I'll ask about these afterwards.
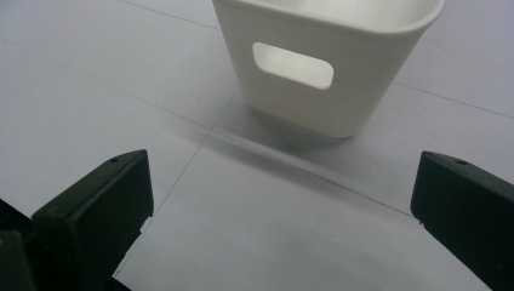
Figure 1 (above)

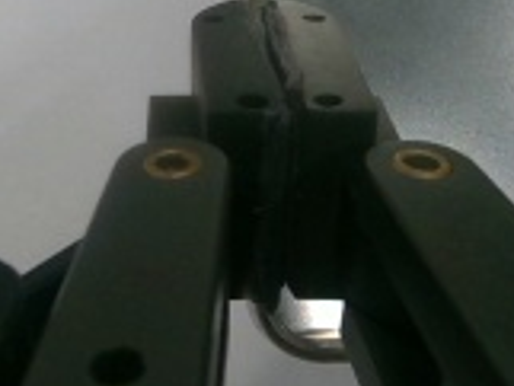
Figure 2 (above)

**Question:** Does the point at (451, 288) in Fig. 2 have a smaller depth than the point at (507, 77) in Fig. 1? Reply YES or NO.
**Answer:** YES

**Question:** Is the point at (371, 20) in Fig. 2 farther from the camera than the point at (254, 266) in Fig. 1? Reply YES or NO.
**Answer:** NO

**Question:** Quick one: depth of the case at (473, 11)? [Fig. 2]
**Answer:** 0.130 m

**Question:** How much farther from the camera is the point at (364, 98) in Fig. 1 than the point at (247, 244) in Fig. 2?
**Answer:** 0.038 m

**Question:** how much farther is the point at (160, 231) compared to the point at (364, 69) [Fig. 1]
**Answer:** 0.055 m

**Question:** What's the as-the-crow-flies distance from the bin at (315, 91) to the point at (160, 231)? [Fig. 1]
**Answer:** 0.125 m

